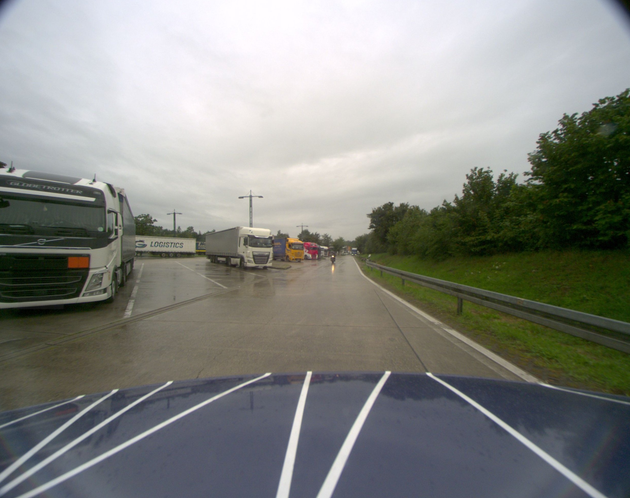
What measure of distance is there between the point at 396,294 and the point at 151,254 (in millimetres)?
49014

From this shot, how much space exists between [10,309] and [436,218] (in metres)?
19.3

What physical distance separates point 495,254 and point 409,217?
19483 mm

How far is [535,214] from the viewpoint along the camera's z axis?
782 cm

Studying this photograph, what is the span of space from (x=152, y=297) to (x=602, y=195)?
1451 centimetres

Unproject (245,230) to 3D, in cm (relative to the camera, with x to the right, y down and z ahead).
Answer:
(-631, -170, 2108)

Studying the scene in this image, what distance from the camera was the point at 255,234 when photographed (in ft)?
67.4

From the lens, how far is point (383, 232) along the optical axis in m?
38.8

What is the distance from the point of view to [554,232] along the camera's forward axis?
8232mm

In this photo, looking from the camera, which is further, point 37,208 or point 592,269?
point 592,269

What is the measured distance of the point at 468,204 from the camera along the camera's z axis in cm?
1133

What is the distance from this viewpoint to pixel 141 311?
266 inches

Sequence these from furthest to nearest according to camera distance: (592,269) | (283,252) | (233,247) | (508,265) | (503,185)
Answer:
(283,252), (233,247), (503,185), (508,265), (592,269)

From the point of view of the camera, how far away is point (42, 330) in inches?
200

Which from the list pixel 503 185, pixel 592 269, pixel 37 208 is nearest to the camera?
pixel 37 208

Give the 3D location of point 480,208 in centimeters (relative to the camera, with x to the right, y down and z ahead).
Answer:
(764, -187, 1095)

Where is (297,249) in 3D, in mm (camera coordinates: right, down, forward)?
(-2905, 62, 37711)

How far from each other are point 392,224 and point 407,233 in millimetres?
14239

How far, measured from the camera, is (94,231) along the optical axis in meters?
6.29

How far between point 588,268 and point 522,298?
66.0 inches

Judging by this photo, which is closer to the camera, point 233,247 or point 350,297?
point 350,297

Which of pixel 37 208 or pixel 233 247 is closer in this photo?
pixel 37 208

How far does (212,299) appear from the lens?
28.6 ft
